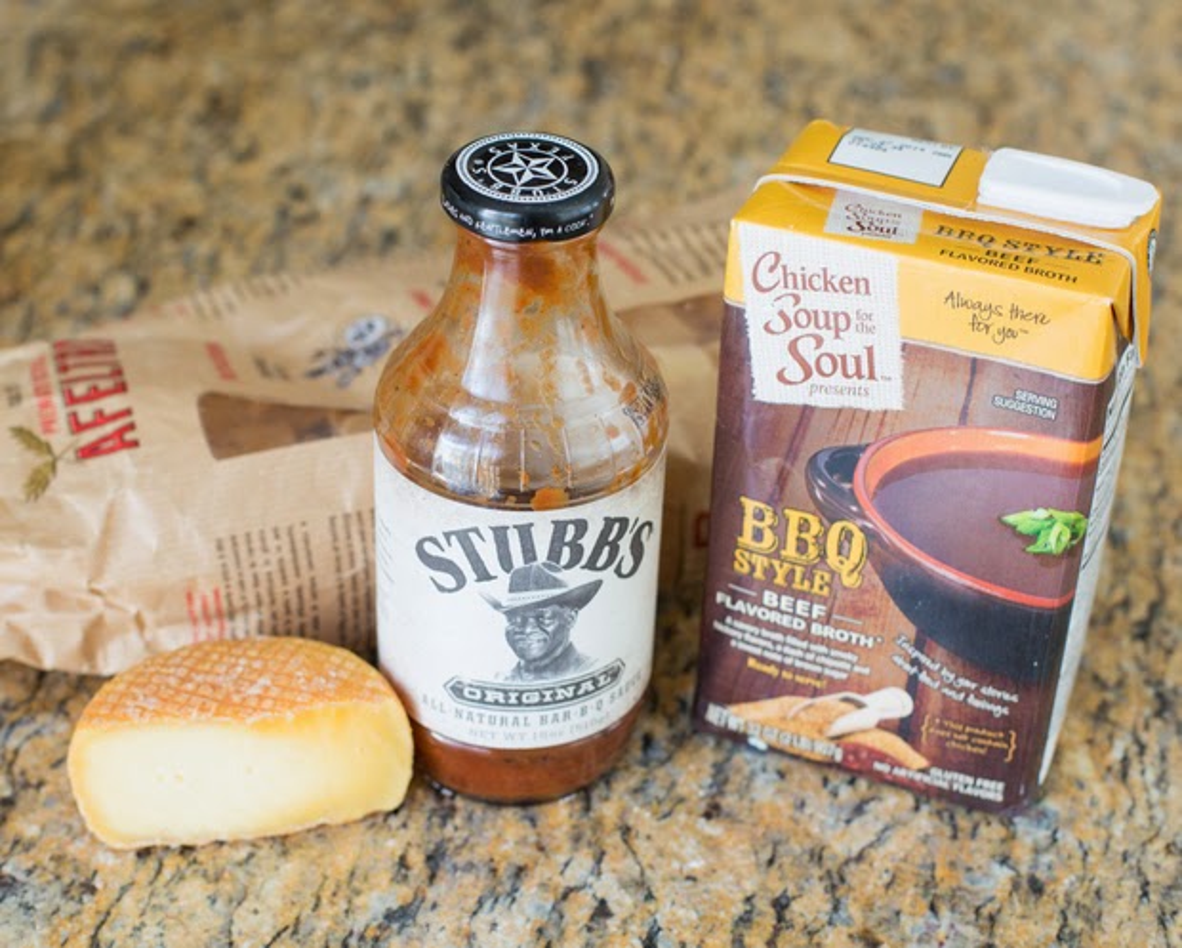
the stubb's sauce bottle near 517,489 max extent: 17.7 centimetres.
the wedge of cheese max extent: 9.4 centimetres.
the black bottle cap near 527,187 max extent: 4.4 centimetres.
the carton spout cap near 1062,189 max extent: 4.5 centimetres.
the cardboard beverage carton near 917,454 max extent: 16.7 centimetres.
